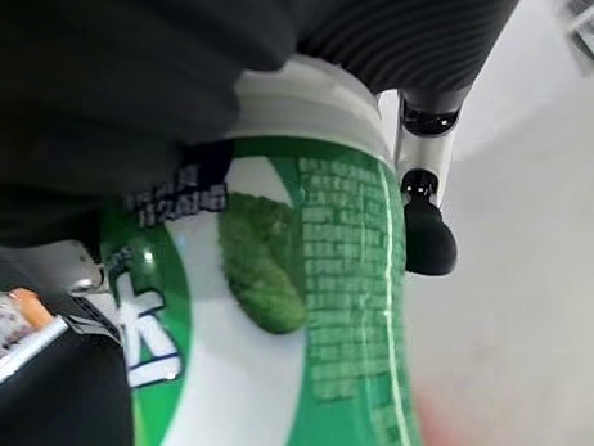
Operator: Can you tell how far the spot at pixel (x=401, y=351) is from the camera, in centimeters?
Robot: About 6.9 centimeters.
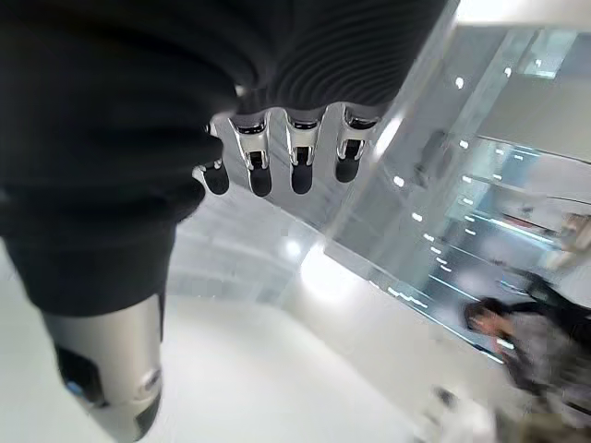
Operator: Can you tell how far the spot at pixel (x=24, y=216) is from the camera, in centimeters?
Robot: About 4.6 centimeters.
